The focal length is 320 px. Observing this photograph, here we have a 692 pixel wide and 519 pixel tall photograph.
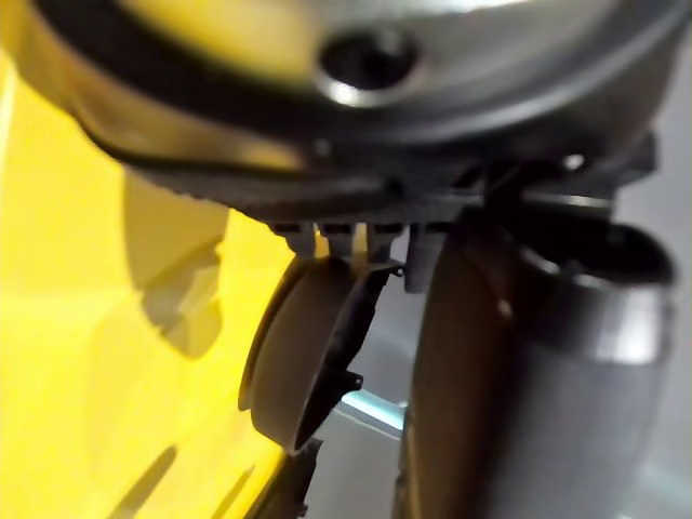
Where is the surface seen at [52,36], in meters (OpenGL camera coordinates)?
(-0.040, 0.032, -0.041)

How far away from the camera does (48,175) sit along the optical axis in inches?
2.32

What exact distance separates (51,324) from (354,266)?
131mm

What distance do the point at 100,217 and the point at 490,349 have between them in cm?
8.4

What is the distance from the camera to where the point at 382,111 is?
0.044 m

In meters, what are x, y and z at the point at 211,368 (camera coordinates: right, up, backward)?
(-0.067, -0.040, -0.147)

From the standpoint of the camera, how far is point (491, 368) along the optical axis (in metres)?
0.047

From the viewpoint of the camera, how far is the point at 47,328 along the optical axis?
0.071 metres

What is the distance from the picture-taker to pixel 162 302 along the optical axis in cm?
10.1

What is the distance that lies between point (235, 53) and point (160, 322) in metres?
0.090

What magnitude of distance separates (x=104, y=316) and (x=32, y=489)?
0.051 meters

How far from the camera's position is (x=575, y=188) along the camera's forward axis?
5.0 centimetres

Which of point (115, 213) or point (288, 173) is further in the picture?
point (115, 213)

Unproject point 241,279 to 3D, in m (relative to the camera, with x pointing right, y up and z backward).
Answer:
(-0.051, 0.000, -0.139)

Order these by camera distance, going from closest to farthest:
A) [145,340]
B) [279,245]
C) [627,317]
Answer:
[627,317] → [145,340] → [279,245]

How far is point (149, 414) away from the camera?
4.67 inches

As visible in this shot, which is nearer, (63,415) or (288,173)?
(288,173)

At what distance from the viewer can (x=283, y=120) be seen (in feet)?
0.145

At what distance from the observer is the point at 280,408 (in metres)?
0.178

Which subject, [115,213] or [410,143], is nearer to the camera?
[410,143]

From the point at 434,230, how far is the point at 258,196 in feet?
0.188

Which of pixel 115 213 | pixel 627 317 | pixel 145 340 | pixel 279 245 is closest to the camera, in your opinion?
pixel 627 317

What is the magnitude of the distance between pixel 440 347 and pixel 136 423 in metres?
0.114
